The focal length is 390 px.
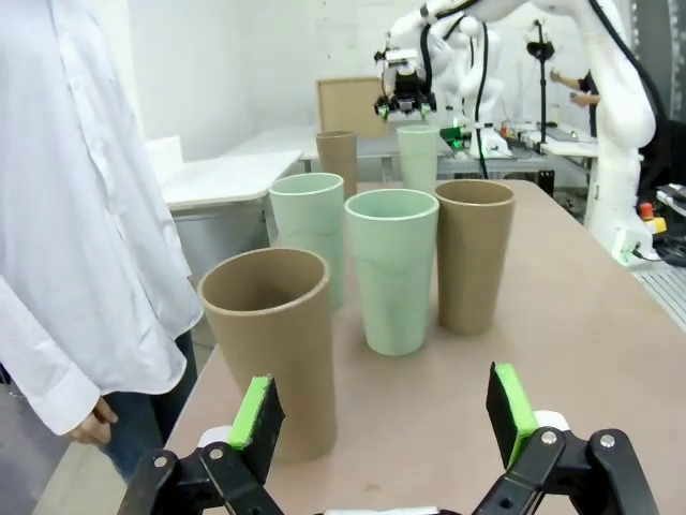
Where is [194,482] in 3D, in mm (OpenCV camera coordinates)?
(-38, 56, 84)

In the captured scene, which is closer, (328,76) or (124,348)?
(124,348)

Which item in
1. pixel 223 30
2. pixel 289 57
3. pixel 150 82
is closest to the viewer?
pixel 150 82

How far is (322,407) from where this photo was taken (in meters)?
0.275

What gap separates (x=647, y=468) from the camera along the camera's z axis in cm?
22.3

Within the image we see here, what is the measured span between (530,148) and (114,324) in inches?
91.43

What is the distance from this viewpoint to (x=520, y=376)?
0.355 metres

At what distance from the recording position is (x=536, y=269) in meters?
0.536

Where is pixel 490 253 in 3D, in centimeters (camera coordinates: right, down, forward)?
(14.5, -1.0, 36.6)

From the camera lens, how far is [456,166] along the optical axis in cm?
194.7

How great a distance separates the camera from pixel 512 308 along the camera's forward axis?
1.502 ft

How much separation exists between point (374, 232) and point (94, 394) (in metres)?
0.439

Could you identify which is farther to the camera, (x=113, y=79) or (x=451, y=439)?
(x=113, y=79)

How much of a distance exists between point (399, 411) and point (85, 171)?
468 millimetres

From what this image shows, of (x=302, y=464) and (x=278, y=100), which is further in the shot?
(x=278, y=100)

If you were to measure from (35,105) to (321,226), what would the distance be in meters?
0.393

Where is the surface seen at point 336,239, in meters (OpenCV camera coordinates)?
(-0.009, -0.029, 0.459)

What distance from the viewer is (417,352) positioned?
406 millimetres

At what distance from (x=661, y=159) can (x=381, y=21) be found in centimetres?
252.3

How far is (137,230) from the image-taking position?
0.538 metres

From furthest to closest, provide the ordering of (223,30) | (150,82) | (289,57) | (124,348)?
(289,57) > (223,30) > (150,82) > (124,348)

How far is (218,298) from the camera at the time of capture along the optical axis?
0.257 metres

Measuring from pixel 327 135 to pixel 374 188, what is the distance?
194mm
